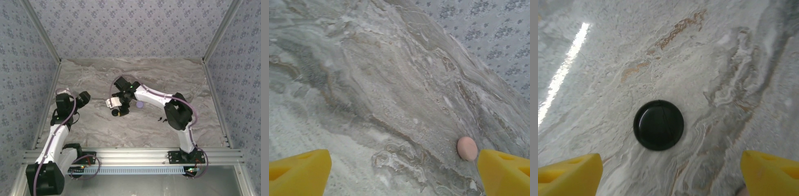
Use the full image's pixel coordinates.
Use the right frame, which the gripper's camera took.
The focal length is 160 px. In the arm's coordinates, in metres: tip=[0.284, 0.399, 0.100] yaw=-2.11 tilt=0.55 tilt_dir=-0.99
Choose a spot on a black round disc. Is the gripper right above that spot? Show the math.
Black round disc: at (658, 125)
Spot straight below the gripper: (654, 139)
Offset right in the picture ≈ 0.005 m
Offset up in the picture ≈ 0.013 m
Picture right, in the arm's axes = (cos(yaw), sin(yaw)) = (cos(-2.11), sin(-2.11)) = (-0.513, -0.858)
Picture up, in the arm's axes = (-sin(yaw), cos(yaw)) = (0.858, -0.513)
Move = offset right * picture right + offset up * picture up = 0.005 * (-0.513, -0.858) + 0.013 * (0.858, -0.513) = (0.009, -0.011) m
Target = tip + move = (0.284, 0.399) + (0.009, -0.011) = (0.293, 0.388) m
Distance to move = sqrt(0.009^2 + (-0.011)^2) = 0.014 m
Lined up (within 0.02 m)? 0.014 < 0.02, so yes
